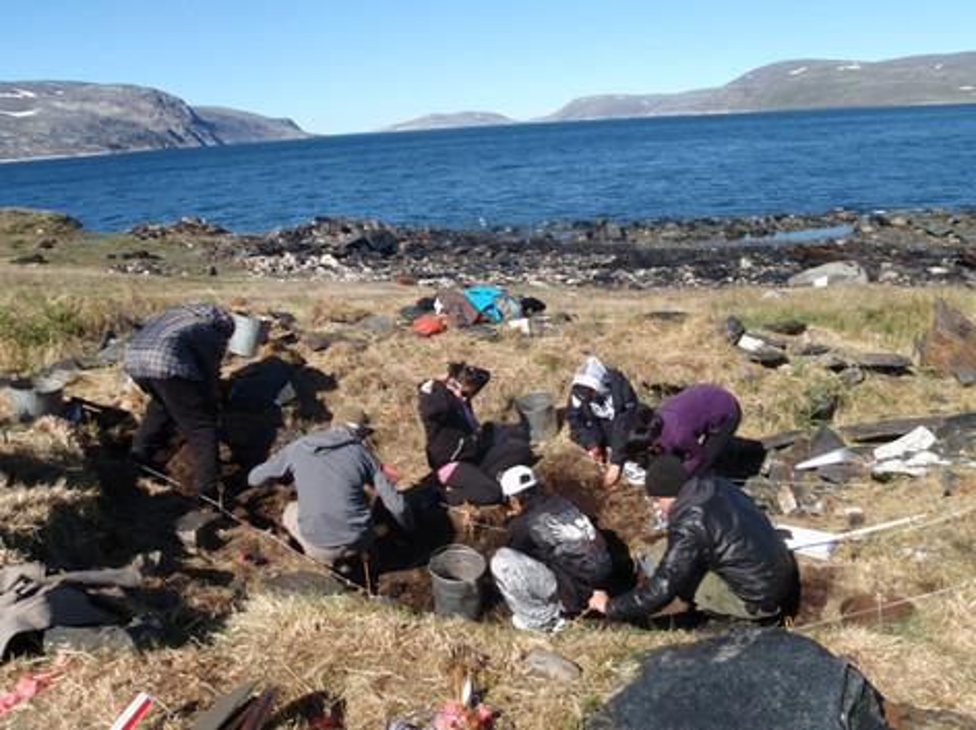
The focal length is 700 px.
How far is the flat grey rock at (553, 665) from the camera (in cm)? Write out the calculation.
Edge pixels: (524, 656), (581, 675)
True size ≈ 33.0 cm
Apparent size = √((581 − 524)² + (675 − 656)²) = 60 px
Distance = focal length × true size ÷ apparent size = 700 × 33.0 ÷ 60 = 385.0 cm
